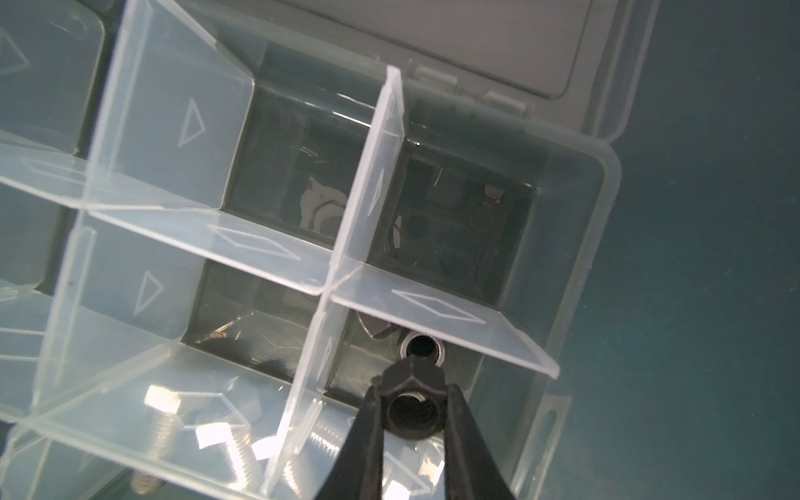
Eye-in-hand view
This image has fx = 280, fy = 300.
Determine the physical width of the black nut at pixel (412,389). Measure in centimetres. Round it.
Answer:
2 centimetres.
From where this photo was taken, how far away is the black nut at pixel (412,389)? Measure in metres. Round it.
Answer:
0.09 metres.
